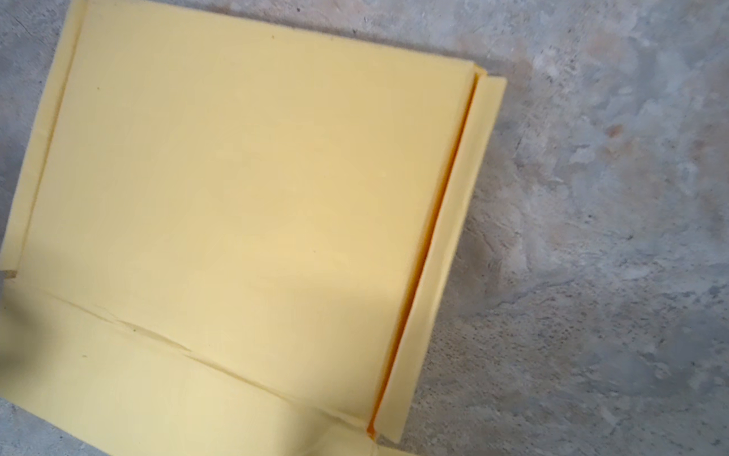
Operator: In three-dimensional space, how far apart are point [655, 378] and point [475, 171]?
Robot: 93 mm
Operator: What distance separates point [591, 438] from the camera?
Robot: 125 mm
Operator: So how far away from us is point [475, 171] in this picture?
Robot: 110 mm
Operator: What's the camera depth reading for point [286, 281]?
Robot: 114 mm
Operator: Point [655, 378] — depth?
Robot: 124 mm
